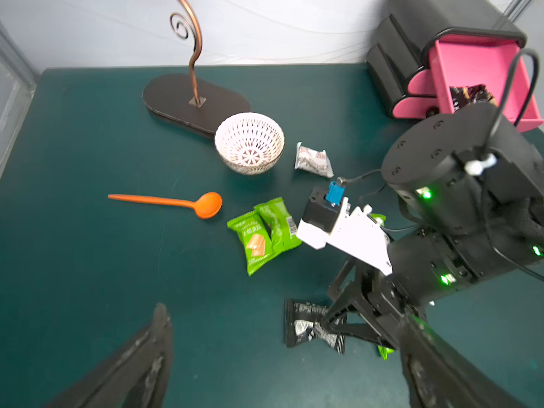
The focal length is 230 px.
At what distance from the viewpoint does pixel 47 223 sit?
0.350 m

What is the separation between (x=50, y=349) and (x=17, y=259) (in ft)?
0.418

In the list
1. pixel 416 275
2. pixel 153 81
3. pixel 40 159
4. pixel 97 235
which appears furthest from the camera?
pixel 153 81

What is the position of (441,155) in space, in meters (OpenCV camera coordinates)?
(0.104, -0.028, 0.132)

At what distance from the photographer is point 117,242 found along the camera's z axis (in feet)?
1.121

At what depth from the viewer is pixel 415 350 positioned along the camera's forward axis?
3.23 inches

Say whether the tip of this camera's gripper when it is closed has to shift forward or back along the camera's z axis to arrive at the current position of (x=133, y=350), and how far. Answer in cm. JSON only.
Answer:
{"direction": "back", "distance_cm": 1.9}

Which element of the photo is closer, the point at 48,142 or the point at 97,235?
the point at 97,235

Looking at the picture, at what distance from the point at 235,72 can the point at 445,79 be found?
1.398ft

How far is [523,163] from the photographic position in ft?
0.377

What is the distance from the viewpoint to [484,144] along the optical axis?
0.116m

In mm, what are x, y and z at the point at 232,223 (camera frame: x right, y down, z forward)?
(-58, 27, 347)

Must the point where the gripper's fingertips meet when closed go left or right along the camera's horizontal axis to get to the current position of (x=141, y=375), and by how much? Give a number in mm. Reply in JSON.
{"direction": "left", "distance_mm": 49}

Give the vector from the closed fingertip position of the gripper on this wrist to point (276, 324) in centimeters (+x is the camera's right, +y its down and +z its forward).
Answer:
(0.1, 9.8, 20.6)

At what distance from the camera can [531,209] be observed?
0.367 feet

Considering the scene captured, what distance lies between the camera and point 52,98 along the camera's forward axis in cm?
45.9

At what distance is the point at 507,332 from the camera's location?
1.008ft

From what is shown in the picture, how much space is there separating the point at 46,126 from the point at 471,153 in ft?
1.985

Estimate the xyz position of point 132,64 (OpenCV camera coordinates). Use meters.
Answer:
(-0.295, -0.278, 0.498)

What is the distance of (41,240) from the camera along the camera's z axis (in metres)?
0.339

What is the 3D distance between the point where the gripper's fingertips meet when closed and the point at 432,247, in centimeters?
14.4

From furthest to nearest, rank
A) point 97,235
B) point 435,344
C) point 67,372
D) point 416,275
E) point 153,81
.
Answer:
point 153,81 > point 97,235 > point 67,372 > point 416,275 > point 435,344

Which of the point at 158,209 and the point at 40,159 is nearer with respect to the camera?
the point at 158,209

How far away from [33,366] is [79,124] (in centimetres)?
35.2

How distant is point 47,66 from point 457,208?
2.265 feet

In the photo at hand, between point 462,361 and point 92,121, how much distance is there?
1.867 feet

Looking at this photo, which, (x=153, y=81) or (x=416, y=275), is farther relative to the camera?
(x=153, y=81)
